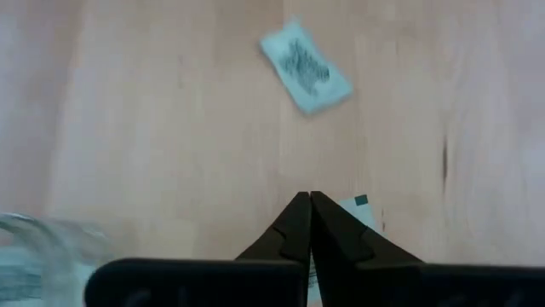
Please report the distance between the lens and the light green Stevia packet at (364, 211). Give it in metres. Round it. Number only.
0.16
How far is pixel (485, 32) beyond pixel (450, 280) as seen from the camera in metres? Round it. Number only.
0.14
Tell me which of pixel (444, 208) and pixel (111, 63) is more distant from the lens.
pixel (111, 63)
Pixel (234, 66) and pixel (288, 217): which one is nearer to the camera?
pixel (288, 217)
